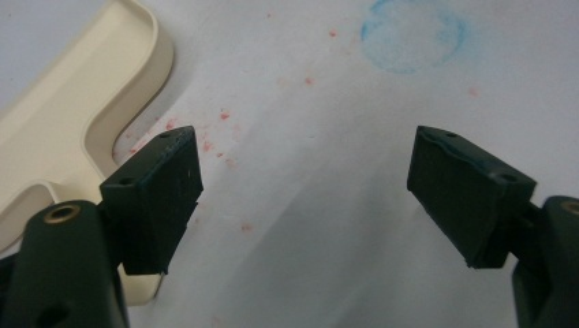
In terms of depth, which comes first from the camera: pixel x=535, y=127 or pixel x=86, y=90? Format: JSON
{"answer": "pixel x=535, y=127"}
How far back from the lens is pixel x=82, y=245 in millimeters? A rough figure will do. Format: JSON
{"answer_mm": 59}
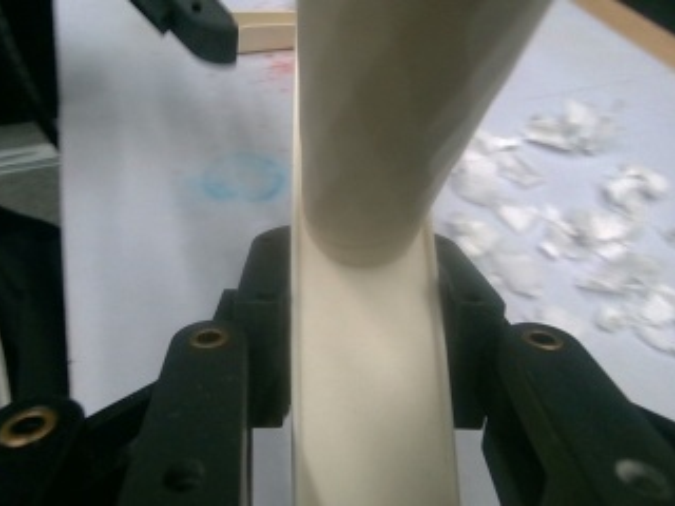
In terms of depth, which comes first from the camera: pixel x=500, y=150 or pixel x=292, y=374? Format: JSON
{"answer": "pixel x=292, y=374"}
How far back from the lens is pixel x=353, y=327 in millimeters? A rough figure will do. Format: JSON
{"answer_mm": 85}
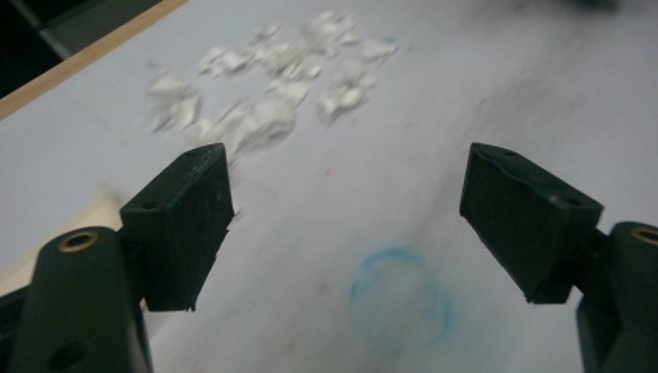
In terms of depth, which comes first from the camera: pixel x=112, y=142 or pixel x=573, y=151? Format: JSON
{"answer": "pixel x=573, y=151"}
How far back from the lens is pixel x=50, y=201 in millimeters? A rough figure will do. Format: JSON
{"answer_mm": 238}
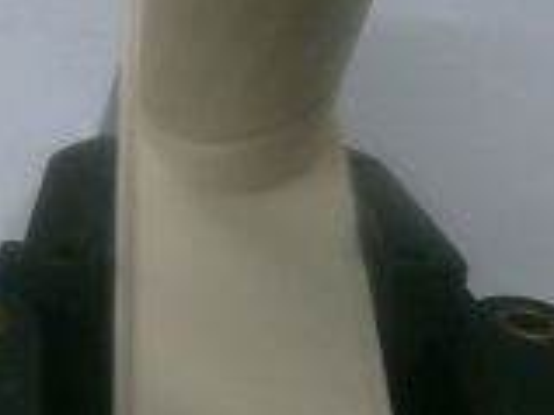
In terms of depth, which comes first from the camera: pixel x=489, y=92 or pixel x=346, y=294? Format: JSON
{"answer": "pixel x=346, y=294"}
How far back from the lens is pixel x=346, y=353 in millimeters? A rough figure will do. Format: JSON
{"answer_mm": 79}
